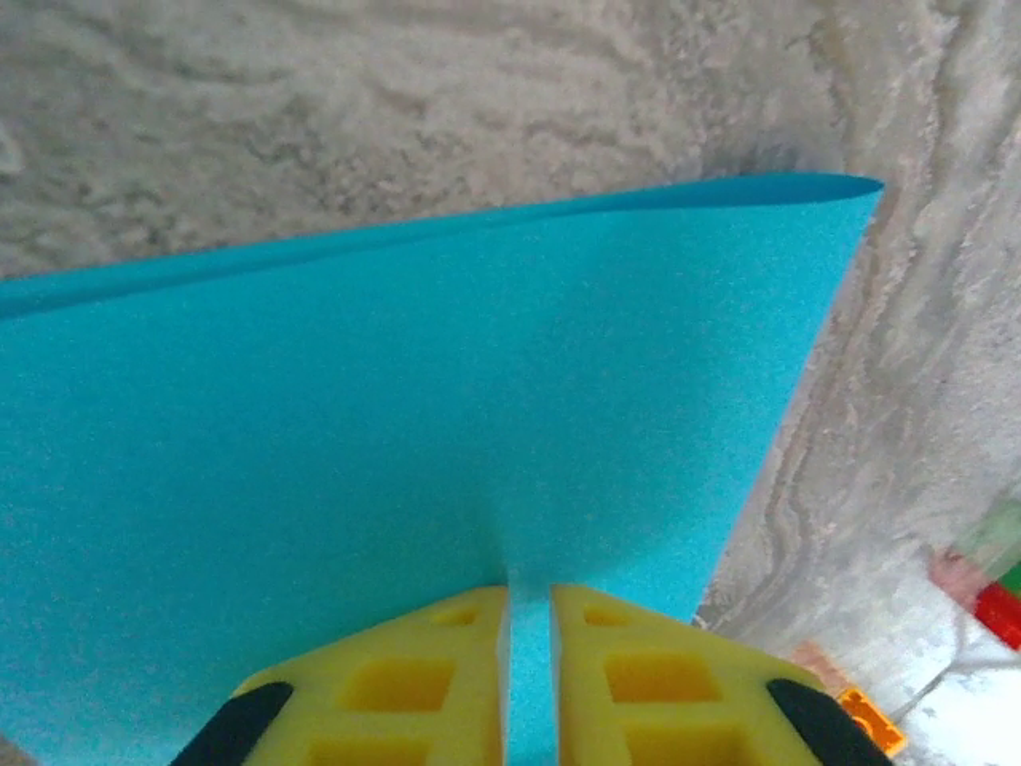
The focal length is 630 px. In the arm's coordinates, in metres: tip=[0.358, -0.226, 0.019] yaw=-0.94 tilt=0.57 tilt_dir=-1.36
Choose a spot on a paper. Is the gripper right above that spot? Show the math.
Paper: pixel (399, 447)
Where the gripper would land: (514, 599)
Offset right in the image ≈ -0.014 m
Offset up in the image ≈ 0.041 m
Image right, in the arm's axes = (cos(yaw), sin(yaw)) = (cos(-0.94), sin(-0.94)) = (0.590, -0.808)
Image up, in the arm's axes = (-sin(yaw), cos(yaw)) = (0.808, 0.590)
Move = offset right × image right + offset up × image up = -0.014 × (0.590, -0.808) + 0.041 × (0.808, 0.590) = (0.025, 0.036) m
New position = tip + move = (0.358, -0.226) + (0.025, 0.036) = (0.383, -0.190) m
Length of the move = √(0.025² + 0.036²) = 0.044 m
Lined up (within 0.02 m)? 0.044 ≥ 0.02, so no
